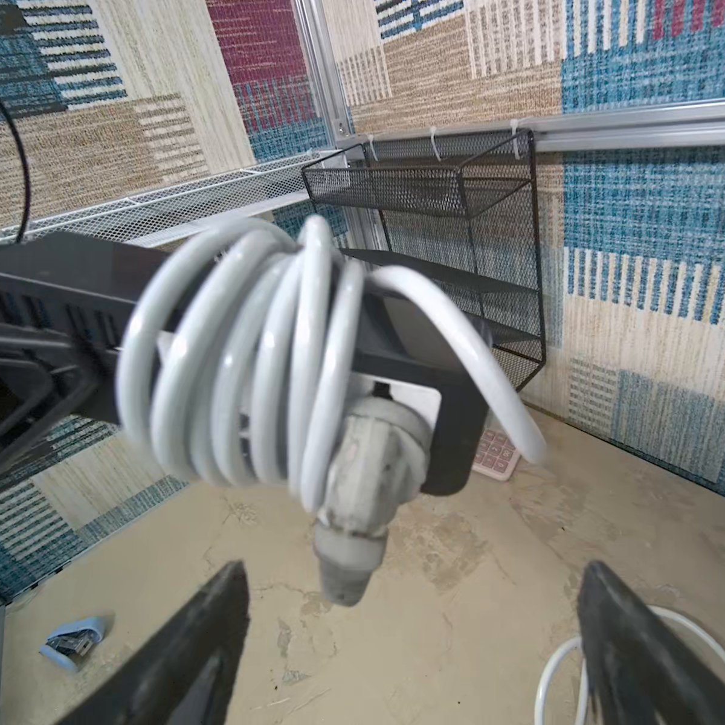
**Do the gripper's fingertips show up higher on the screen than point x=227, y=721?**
yes

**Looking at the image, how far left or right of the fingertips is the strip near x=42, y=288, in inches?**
4.6 in to the left

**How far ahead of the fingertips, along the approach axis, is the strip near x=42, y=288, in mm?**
around 58 mm

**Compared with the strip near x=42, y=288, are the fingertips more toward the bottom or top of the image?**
bottom

